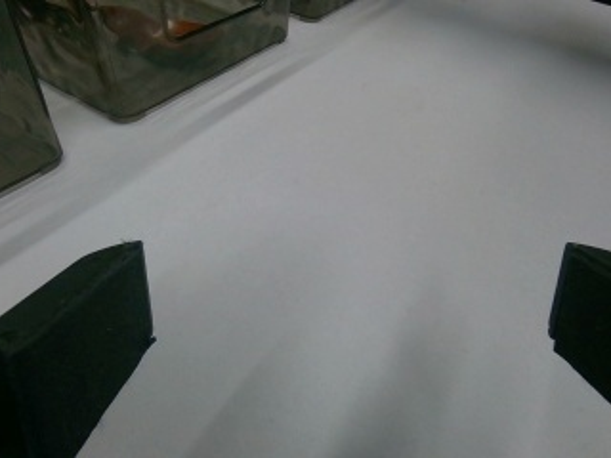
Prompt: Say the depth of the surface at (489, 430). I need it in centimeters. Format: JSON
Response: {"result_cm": 13.0}

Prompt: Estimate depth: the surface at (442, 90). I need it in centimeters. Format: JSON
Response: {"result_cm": 27.5}

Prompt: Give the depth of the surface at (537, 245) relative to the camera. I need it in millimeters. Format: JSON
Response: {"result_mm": 188}

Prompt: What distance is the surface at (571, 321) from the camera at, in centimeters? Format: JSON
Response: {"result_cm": 8.0}

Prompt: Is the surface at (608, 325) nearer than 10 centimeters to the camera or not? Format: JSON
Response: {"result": true}

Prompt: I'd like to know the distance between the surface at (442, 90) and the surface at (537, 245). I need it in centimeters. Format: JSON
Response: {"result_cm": 13.4}

